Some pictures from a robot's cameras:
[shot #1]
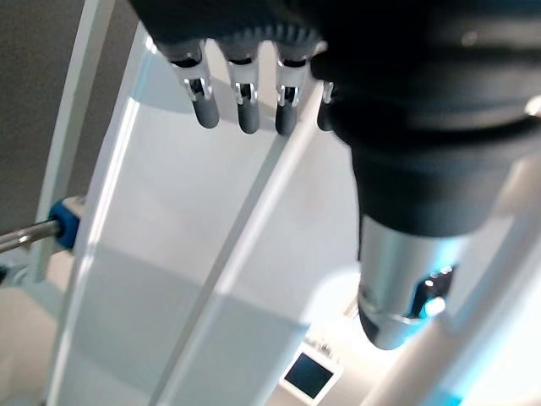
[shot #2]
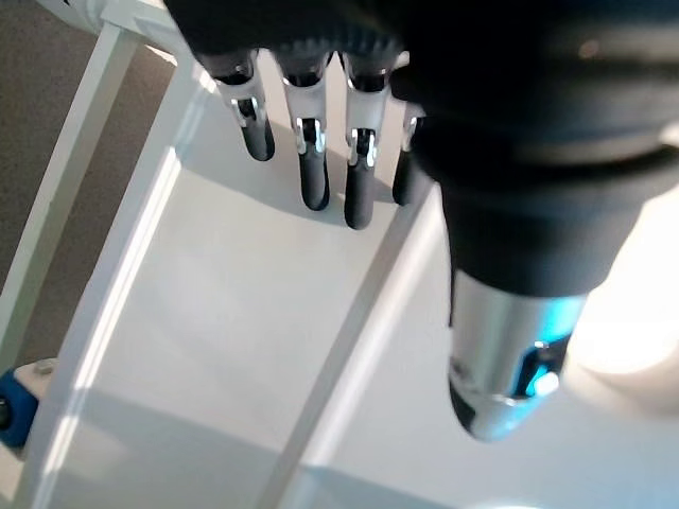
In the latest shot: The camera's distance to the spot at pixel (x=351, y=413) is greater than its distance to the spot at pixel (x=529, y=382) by 80 mm.
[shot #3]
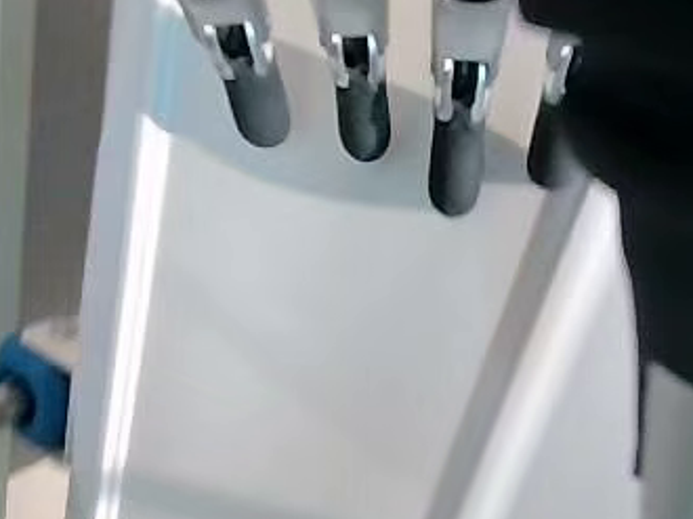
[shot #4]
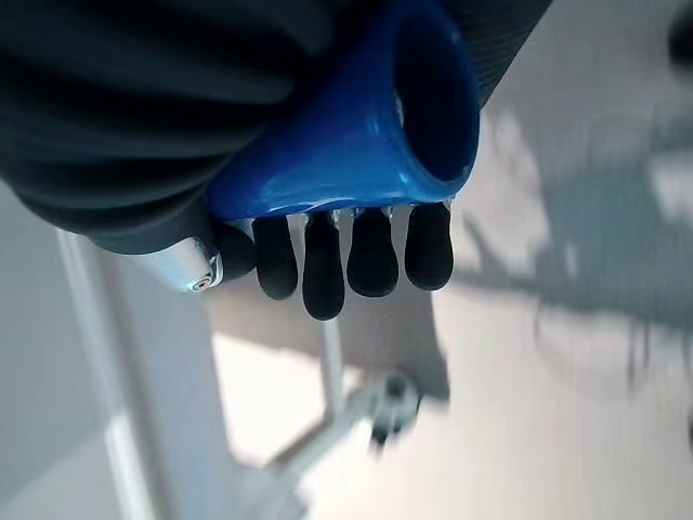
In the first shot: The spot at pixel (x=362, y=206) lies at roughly 70 mm from the camera.
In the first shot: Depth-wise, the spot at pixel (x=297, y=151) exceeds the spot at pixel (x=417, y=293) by 89 mm.
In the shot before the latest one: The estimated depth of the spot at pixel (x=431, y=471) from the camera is 176 mm.
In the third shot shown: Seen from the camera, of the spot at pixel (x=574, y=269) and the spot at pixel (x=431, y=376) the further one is the spot at pixel (x=431, y=376).
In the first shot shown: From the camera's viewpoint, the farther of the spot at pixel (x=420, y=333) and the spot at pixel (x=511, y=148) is the spot at pixel (x=420, y=333).
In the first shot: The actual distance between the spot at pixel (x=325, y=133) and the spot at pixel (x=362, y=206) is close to 100 mm.
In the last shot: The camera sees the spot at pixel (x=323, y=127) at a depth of 66 mm.
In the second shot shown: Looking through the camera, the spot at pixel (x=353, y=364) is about 148 mm away.
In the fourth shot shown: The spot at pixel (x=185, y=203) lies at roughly 76 mm from the camera.
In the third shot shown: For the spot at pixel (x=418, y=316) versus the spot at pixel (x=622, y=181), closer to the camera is the spot at pixel (x=622, y=181).
